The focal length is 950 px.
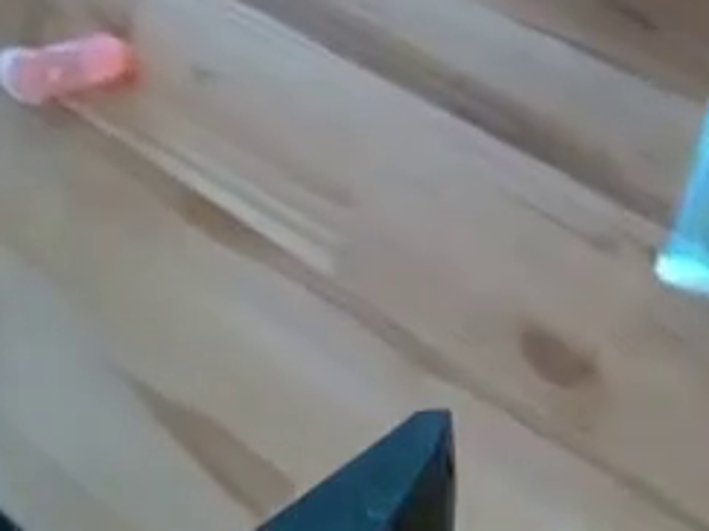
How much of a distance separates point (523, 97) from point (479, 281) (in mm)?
74

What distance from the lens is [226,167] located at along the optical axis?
45.3 centimetres

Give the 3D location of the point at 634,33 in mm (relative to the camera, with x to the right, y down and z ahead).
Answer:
(101, -84, 331)

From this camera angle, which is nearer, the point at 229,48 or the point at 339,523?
the point at 339,523

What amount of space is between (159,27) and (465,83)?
0.17 m

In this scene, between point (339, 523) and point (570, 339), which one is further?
point (570, 339)

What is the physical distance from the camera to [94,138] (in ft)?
1.65

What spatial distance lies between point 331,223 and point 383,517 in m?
0.34

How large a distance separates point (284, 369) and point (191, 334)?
0.189ft

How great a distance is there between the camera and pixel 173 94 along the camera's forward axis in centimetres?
47.0

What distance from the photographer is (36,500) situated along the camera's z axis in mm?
552

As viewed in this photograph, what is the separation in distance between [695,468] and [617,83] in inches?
5.65

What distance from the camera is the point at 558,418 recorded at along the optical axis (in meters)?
0.36

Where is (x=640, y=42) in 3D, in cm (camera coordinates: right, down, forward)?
(10.2, -8.0, 33.0)

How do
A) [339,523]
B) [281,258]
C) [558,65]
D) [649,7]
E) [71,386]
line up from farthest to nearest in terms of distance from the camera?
[71,386]
[281,258]
[558,65]
[649,7]
[339,523]

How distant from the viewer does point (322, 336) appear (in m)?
0.43

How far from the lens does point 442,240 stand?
1.268 feet

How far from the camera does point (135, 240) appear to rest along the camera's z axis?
49.2 centimetres

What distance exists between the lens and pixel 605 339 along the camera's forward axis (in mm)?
346

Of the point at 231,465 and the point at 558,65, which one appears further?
the point at 231,465

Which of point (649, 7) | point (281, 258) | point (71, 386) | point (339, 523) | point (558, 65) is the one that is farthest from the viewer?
point (71, 386)

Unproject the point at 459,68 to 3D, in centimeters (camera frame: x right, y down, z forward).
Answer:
(4.2, -7.8, 37.6)

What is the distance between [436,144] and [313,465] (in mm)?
155
